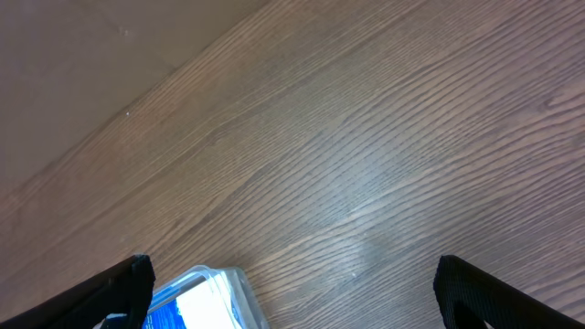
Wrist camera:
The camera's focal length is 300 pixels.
distance between the surface at 549,282 and the surface at 343,131 - 28.7 centimeters
the surface at 343,131 distance from viewpoint - 41.9 centimeters
sensor-to-surface at 272,206 distance - 43.2 centimeters
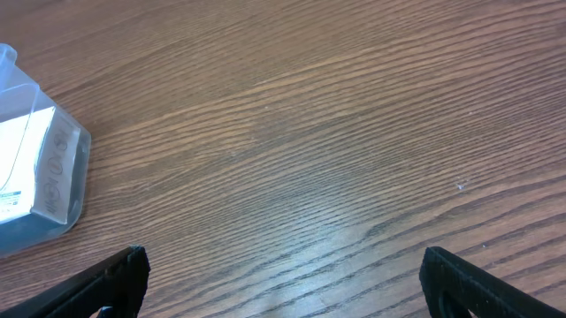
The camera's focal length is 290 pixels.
distance between the surface at 332,214 and the surface at 459,84 - 15.2 centimeters
the surface at 117,299 distance from viewpoint - 8.1 centimeters
sensor-to-surface at 85,254 distance - 21.9 centimeters
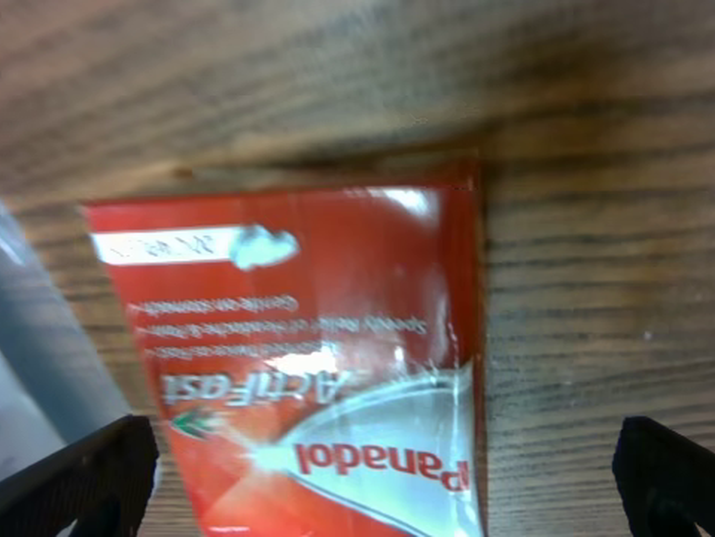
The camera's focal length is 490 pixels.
distance between the surface at 285,148 and the surface at 256,58 - 2.0 centimeters
the surface at 674,381 distance from viewpoint - 11.5 centimeters
sensor-to-surface at 560,357 distance - 11.9 centimeters
